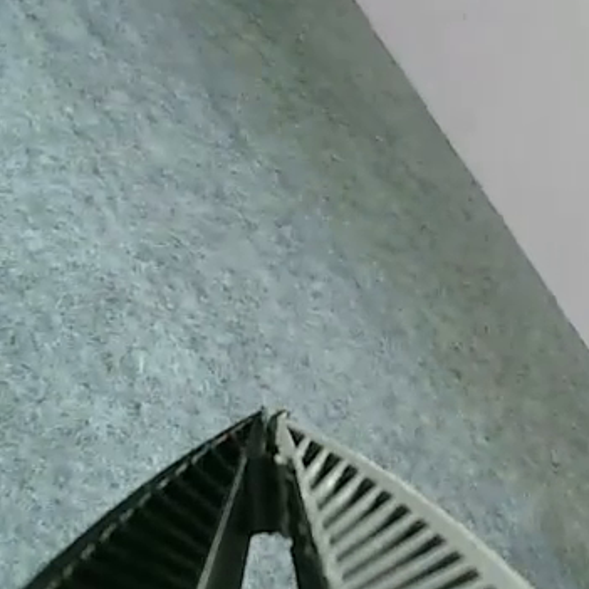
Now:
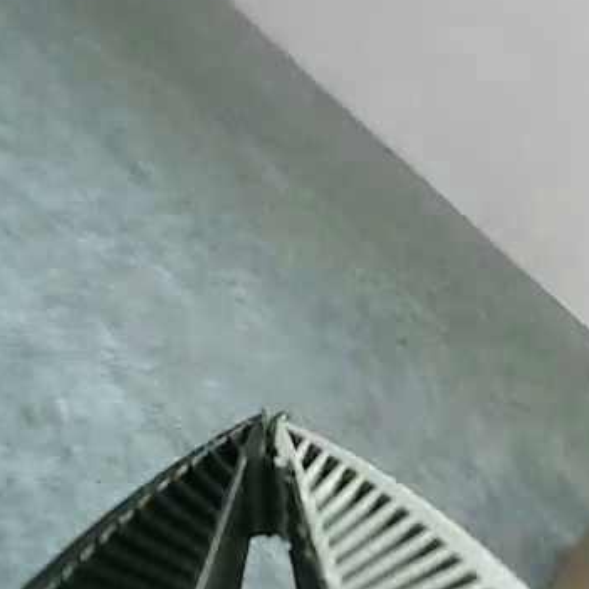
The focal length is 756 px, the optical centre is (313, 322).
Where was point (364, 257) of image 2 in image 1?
[434, 280]
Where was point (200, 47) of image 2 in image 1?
[316, 33]
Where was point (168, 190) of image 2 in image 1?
[266, 168]
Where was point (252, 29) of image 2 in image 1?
[366, 26]
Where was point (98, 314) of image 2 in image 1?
[185, 276]
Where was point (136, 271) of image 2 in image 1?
[226, 241]
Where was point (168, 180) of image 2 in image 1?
[268, 158]
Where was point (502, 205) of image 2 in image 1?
[570, 260]
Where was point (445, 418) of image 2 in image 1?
[484, 459]
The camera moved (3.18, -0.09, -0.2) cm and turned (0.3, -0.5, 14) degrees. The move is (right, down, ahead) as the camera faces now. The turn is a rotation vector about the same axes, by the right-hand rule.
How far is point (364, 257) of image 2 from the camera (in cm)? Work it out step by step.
Match in image 1: (434, 280)
Lens distortion: small
Corrected for the turn = (434, 280) rotated by (-0.3, 0.5, -14) degrees = (427, 255)
Parallax in x = 427 - 364 = 63 px
Pixels from centre = 427 - 313 = 114 px
Depth = (focal length * move right - pixels from centre * move ahead) / parallax = (756 * 3.18 - 114 * (-0.2)) / 63 = (2404.08 - (-22.8)) / 63 = 2426.88 / 63 = 38.5 cm
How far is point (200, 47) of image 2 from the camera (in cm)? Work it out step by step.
Match in image 1: (316, 33)
Lens distortion: small
Corrected for the turn = (316, 33) rotated by (-0.3, 0.5, -14) degrees = (253, 45)
Parallax in x = 253 - 200 = 53 px
Pixels from centre = 253 - 313 = -60 px
Depth = (focal length * move right - pixels from centre * move ahead) / parallax = (756 * 3.18 - (-60) * (-0.2)) / 53 = (2404.08 - 12) / 53 = 2392.08 / 53 = 45.1 cm
